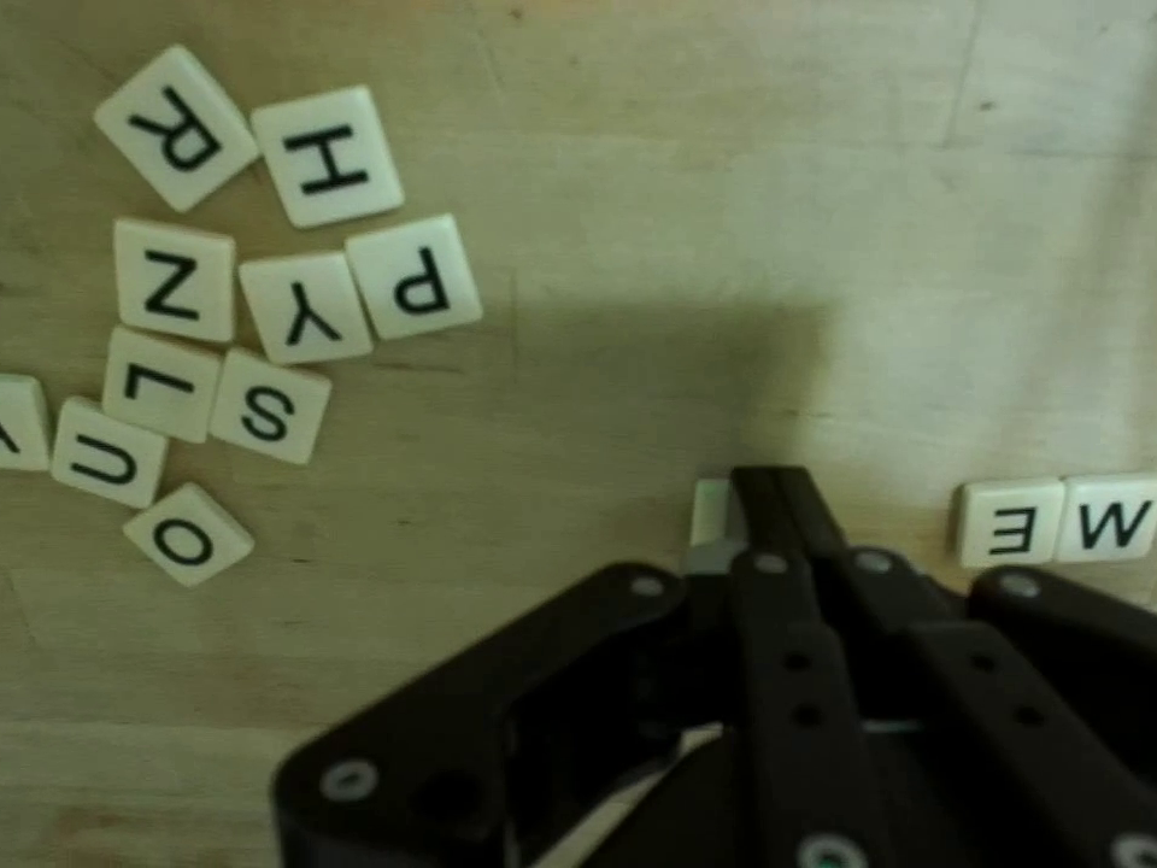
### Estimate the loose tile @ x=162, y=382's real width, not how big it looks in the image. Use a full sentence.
The physical width of the loose tile @ x=162, y=382 comes out to 1.9 cm.

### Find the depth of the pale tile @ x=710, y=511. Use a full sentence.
Seen from the camera, the pale tile @ x=710, y=511 lies at a depth of 17.7 cm.

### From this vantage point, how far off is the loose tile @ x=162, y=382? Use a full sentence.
The loose tile @ x=162, y=382 appears at a camera distance of 15.8 cm.

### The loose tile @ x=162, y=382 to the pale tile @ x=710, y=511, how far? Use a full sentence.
The distance of the loose tile @ x=162, y=382 from the pale tile @ x=710, y=511 is about 10.5 cm.

